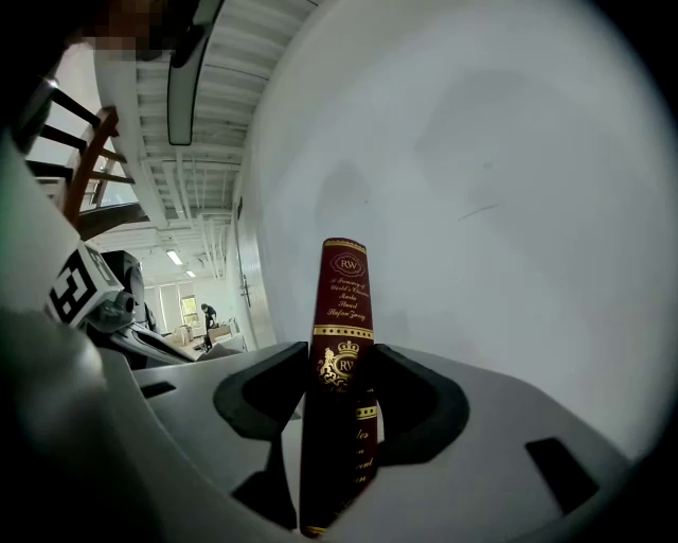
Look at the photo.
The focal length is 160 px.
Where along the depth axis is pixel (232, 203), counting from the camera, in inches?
80.1 inches

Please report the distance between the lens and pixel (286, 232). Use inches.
21.8 inches

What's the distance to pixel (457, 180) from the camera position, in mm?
158 millimetres

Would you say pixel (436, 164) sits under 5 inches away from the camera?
no

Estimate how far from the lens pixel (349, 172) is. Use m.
0.299 metres

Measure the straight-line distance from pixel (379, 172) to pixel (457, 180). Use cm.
12.8 centimetres

